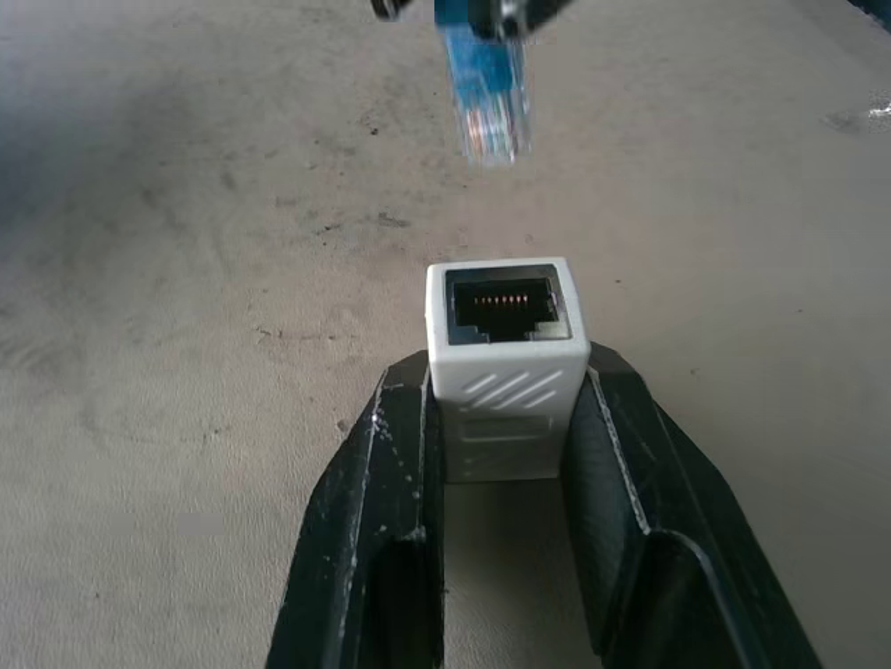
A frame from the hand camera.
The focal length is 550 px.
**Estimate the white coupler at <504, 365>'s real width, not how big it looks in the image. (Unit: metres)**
0.021

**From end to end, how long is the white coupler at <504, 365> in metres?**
0.035

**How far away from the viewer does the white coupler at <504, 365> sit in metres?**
0.072

